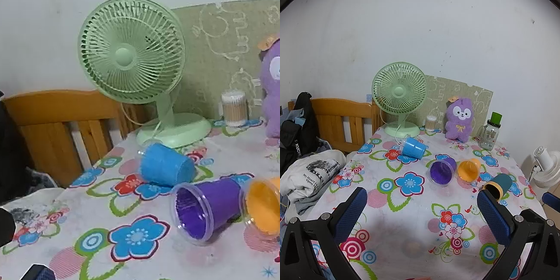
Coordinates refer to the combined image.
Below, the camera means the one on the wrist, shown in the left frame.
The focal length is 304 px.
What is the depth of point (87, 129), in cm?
89.0
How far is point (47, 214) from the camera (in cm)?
49.5
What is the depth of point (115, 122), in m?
0.870
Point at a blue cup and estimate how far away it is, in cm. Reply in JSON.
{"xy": [165, 164], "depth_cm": 47.8}
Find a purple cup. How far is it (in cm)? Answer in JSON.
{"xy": [208, 210], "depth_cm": 34.7}
